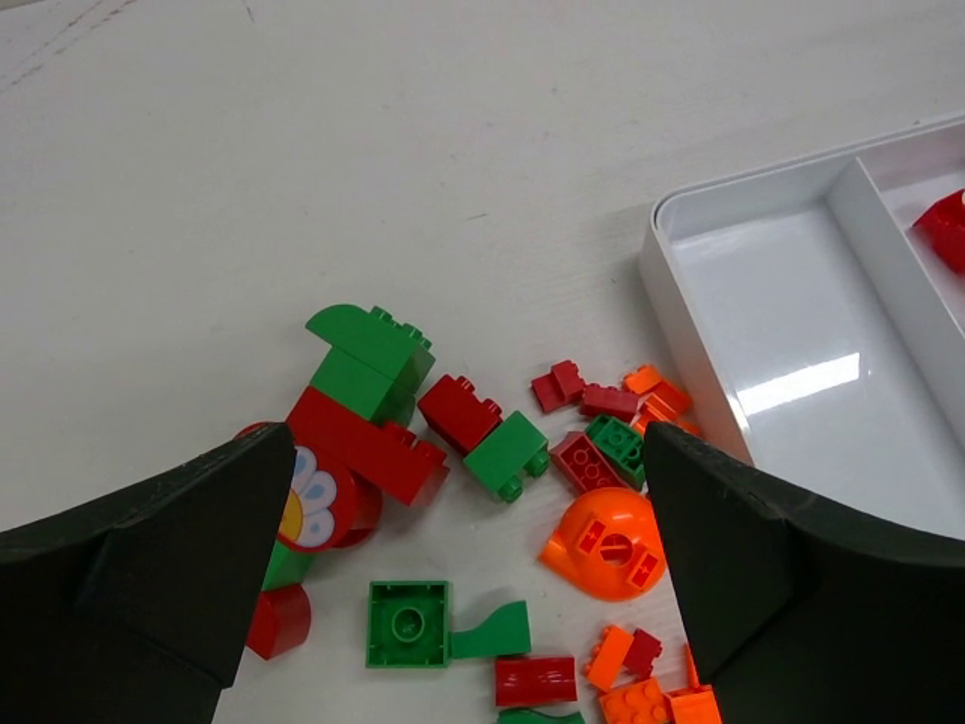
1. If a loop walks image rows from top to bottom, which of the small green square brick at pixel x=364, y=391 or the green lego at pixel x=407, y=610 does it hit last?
the green lego
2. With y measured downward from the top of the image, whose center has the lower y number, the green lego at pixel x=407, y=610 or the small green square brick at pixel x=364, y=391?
the small green square brick
